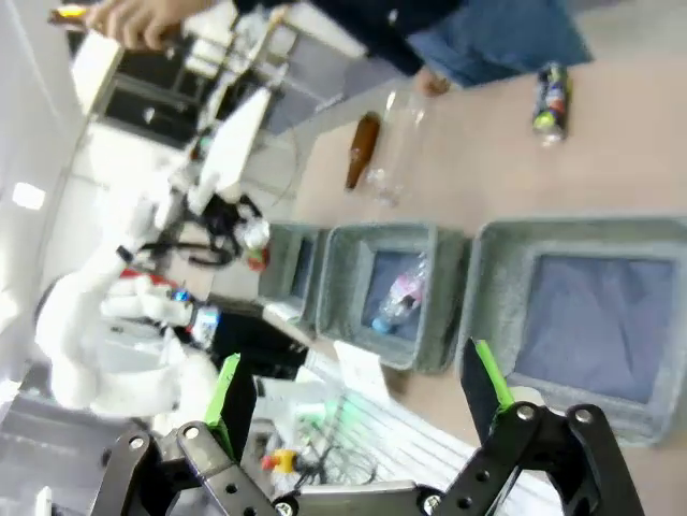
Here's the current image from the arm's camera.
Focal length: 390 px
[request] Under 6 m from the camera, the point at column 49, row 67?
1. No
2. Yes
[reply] 2.
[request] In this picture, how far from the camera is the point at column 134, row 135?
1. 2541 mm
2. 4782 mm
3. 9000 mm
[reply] 2.
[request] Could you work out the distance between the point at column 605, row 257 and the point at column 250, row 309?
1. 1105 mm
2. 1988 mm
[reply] 2.
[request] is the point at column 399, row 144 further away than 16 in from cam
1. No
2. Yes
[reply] 2.
